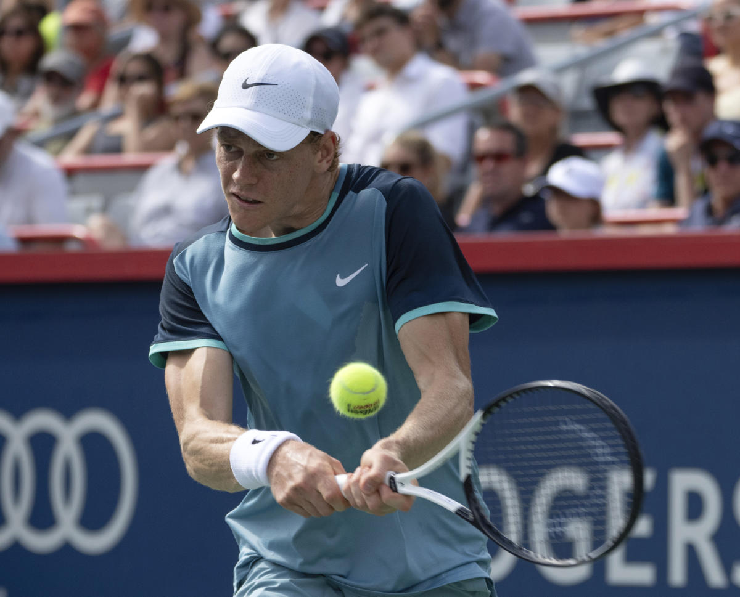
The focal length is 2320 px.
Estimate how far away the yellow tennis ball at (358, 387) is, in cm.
509.0
